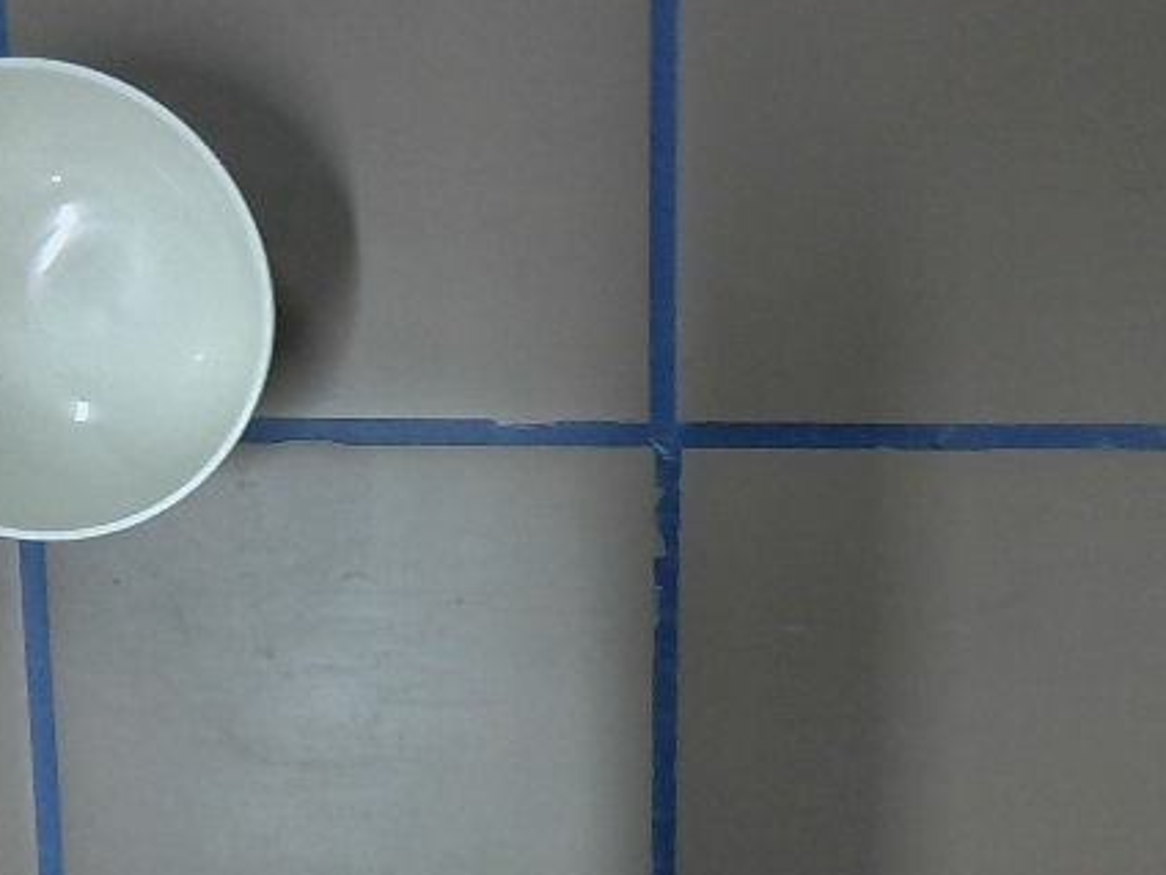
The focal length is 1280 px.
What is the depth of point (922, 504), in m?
0.483
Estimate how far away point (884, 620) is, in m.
0.490
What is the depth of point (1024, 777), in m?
0.500
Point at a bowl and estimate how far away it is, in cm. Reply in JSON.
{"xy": [37, 276], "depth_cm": 46.5}
